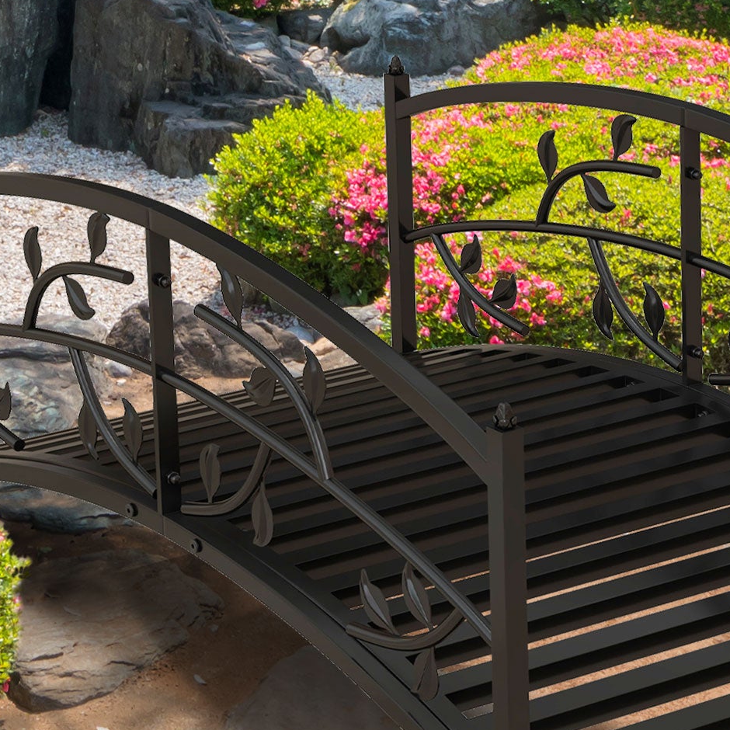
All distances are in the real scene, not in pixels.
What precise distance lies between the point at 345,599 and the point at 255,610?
3.47 ft

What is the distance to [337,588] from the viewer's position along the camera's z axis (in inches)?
149

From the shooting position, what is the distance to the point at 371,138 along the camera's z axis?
7.81 metres

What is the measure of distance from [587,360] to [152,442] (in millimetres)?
1417

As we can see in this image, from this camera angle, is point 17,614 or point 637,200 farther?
point 637,200

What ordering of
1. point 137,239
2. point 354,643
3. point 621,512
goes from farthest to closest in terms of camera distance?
point 137,239 → point 621,512 → point 354,643

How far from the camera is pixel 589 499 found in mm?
4289

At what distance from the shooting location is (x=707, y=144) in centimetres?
821

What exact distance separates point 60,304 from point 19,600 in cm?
349

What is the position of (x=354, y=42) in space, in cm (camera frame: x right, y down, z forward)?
(-8, -267, 1365)

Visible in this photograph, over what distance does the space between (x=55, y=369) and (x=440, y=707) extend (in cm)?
331

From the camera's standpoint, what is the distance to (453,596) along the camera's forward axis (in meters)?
3.11

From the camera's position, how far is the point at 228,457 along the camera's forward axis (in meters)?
4.57

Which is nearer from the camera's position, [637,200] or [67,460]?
[67,460]

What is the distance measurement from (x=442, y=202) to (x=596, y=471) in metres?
3.22

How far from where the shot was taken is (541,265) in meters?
6.26

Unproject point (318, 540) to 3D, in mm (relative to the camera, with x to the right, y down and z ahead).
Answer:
(-114, 430, 4055)

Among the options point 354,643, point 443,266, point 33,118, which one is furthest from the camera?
point 33,118

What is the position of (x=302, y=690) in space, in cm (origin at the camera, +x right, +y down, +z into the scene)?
(-16, 86, 436)

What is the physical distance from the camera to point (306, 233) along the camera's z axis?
7.61 meters

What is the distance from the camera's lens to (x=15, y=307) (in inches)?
314

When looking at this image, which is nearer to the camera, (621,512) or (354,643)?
(354,643)

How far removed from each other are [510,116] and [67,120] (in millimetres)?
4138
